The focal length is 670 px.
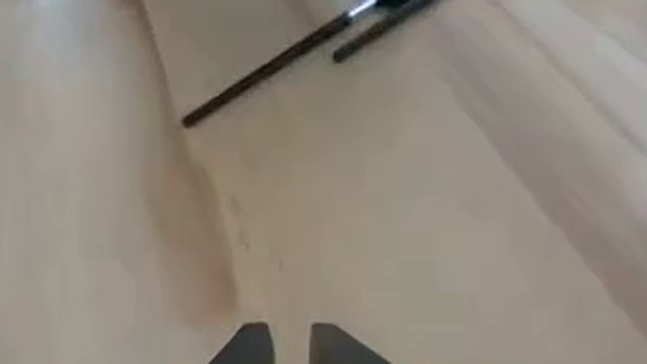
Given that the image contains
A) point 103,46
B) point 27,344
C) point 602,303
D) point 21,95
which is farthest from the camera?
point 103,46

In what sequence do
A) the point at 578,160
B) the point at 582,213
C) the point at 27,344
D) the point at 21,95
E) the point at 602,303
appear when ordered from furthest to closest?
the point at 21,95 > the point at 578,160 > the point at 582,213 > the point at 602,303 > the point at 27,344

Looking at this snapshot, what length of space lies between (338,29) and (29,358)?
0.210m

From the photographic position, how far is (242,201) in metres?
0.243

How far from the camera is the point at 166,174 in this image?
0.828 ft

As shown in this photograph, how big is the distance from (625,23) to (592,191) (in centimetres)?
11.9

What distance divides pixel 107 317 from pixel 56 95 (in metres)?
0.130

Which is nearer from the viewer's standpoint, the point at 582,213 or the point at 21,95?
the point at 582,213

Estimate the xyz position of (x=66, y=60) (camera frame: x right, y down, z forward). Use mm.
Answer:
(-123, -58, 309)

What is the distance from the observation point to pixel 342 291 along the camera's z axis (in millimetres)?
215

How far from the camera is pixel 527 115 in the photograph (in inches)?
11.15

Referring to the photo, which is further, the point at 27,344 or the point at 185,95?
the point at 185,95

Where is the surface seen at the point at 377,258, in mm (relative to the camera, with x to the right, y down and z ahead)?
(17, 26, 226)

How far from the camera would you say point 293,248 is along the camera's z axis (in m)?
0.227

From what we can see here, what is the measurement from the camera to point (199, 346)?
19.7 centimetres

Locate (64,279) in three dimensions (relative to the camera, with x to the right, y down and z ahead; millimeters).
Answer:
(-88, 33, 214)

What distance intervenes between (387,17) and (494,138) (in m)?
0.096

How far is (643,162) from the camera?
26.4 centimetres

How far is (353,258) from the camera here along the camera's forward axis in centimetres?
22.5

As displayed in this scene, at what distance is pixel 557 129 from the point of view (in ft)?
0.909

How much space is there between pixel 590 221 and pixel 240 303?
0.124m

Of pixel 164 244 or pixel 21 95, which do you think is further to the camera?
pixel 21 95

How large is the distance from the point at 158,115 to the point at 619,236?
18.0 centimetres
